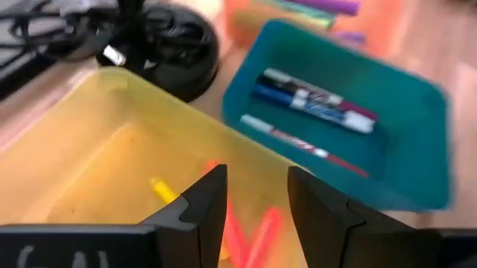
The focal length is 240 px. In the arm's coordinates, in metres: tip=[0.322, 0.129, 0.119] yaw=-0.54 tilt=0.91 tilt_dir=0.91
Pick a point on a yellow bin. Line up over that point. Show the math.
Yellow bin: at (90, 159)
Spot straight below the gripper: (232, 226)
Error right in the image ≈ -0.126 m
Error up in the image ≈ 0.051 m
Image right, in the arm's axes = (cos(yaw), sin(yaw)) = (cos(-0.54), sin(-0.54)) = (0.858, -0.514)
Image up, in the arm's axes = (-sin(yaw), cos(yaw)) = (0.514, 0.858)
Move = error right · image right + error up · image up = -0.126 · (0.858, -0.514) + 0.051 · (0.514, 0.858) = (-0.082, 0.109) m
Target = tip + move = (0.322, 0.129) + (-0.082, 0.109) = (0.240, 0.238) m
Length of the move = √((-0.082)² + 0.109²) = 0.136 m
Lined up to begin with (within 0.02 m)? 0.136 ≥ 0.02, so no
